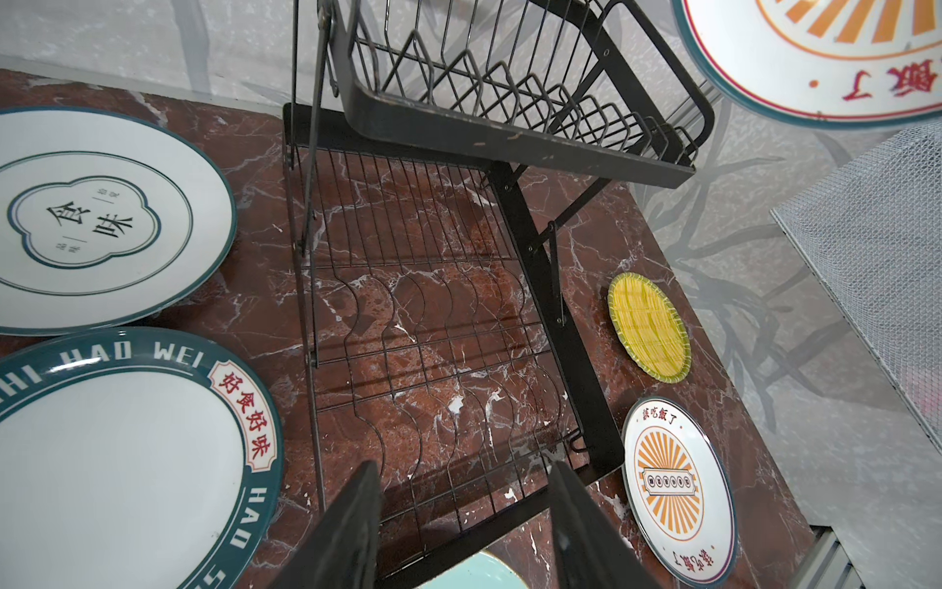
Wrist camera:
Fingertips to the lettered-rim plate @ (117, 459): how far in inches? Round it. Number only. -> 11
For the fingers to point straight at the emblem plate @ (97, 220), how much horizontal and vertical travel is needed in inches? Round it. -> left 12, up 1
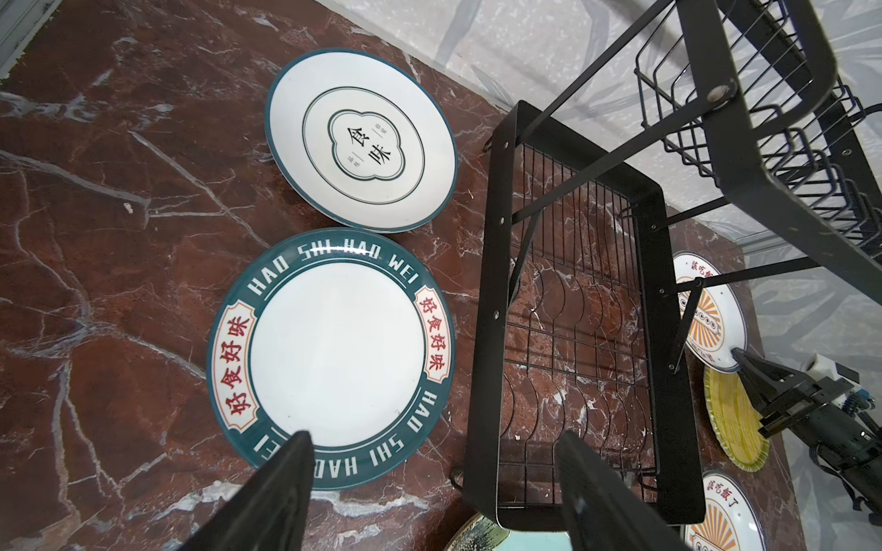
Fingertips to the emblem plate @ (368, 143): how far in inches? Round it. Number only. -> 12
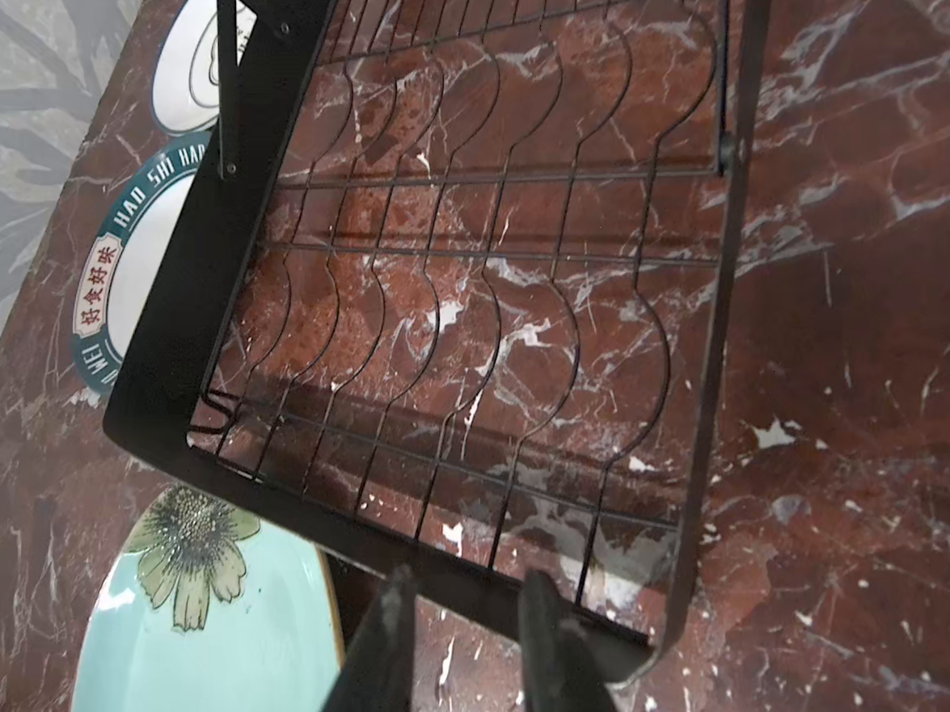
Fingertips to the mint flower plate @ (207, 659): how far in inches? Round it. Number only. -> 11
